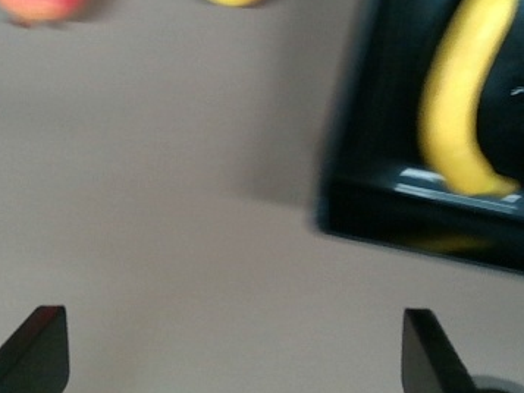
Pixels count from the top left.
[request] Would a rightward sideways sweep of the gripper, in the camera's view, be the direction that could clip the banana?
[reply] Yes.
[request] Which side of the banana do I nudge, right or left, so it ends up closer to the middle of the image?
[reply] Right.
